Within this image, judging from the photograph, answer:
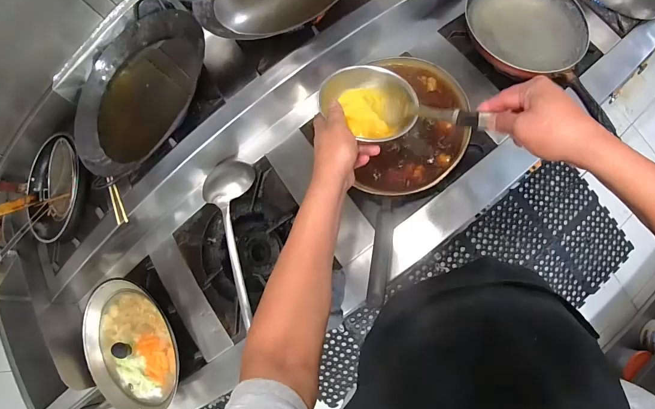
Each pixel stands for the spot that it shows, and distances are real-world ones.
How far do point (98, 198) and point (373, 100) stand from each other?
67.2 centimetres

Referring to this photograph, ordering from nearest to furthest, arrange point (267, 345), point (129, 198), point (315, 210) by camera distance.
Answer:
point (267, 345) → point (315, 210) → point (129, 198)

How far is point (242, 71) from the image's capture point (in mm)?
775

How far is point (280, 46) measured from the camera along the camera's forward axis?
73.2 cm

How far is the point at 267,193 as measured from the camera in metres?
0.788

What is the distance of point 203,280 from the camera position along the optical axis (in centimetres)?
78.9

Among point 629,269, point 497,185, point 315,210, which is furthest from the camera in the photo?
point 629,269

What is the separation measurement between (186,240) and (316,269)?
499 millimetres

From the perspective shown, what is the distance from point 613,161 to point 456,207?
1.459 ft

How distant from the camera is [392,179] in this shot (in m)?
0.657

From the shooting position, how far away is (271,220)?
812 mm

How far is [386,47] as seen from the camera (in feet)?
2.626

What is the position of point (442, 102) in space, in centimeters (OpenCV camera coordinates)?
(21.4, -19.2, 64.6)

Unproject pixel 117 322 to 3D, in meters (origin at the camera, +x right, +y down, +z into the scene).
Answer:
(-0.527, 0.294, 0.771)

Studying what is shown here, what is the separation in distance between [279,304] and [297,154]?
0.443 meters

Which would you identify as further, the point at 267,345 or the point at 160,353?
the point at 160,353

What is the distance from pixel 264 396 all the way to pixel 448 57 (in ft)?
2.470

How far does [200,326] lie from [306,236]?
0.489m

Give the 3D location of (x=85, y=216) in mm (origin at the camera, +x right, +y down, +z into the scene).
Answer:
(-606, 39, 771)

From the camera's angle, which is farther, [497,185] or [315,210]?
[497,185]

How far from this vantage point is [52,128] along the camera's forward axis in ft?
2.637

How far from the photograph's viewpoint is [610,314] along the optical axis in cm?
114.3
